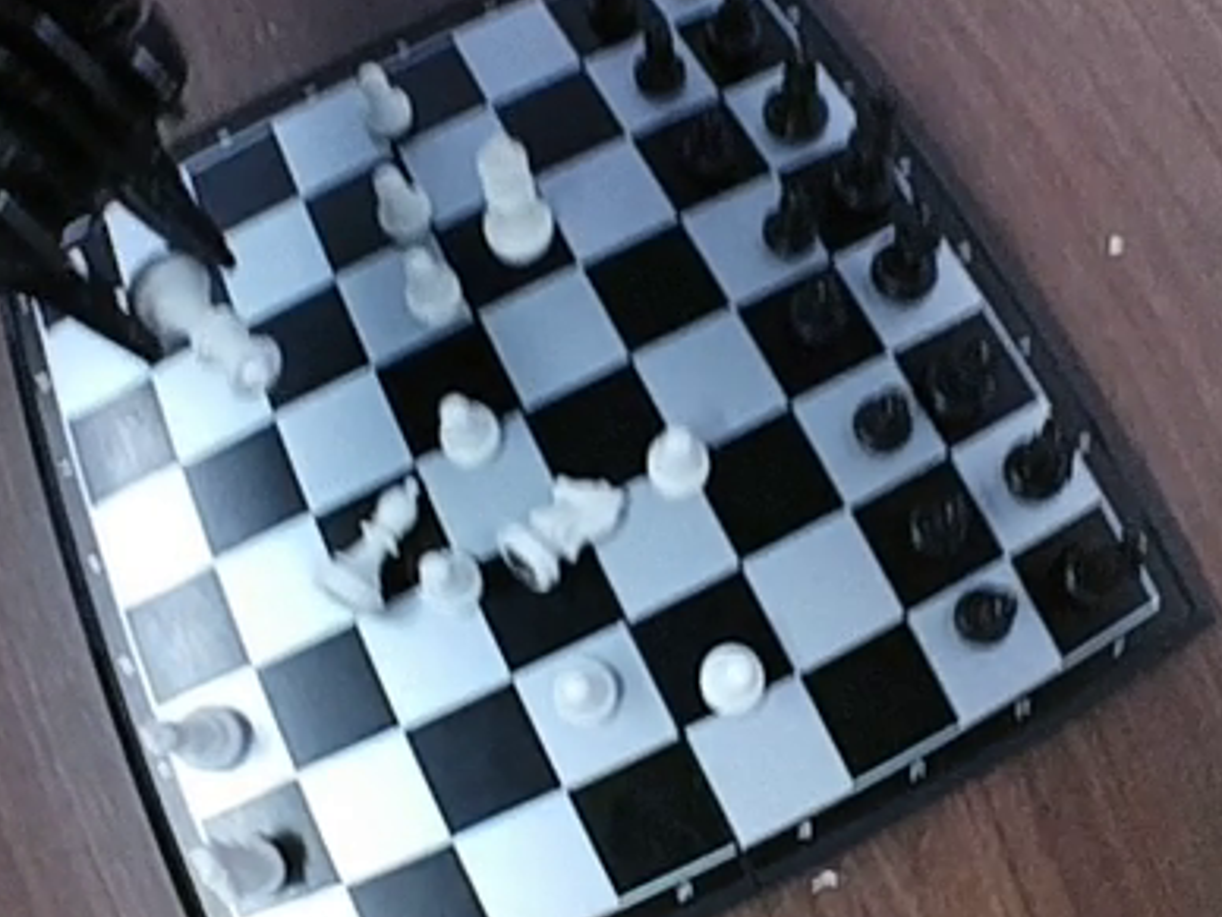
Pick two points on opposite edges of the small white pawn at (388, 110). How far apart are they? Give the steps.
Actual span ≈ 2.4 cm
Endpoints: (378, 64), (395, 141)
Span in the image = √((395 − 378)² + (141 − 64)²) = 79 px
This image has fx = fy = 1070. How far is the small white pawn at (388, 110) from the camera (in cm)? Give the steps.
Distance = focal length × actual span / span in the image = 1070 × 2.4 / 79 = 32.5 cm
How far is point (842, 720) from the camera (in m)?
0.252
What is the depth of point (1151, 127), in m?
0.308
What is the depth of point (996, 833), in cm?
25.1
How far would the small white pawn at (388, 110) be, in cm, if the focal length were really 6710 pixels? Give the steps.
Distance = focal length × actual span / span in the image = 6710 × 2.4 / 79 = 203.8 cm
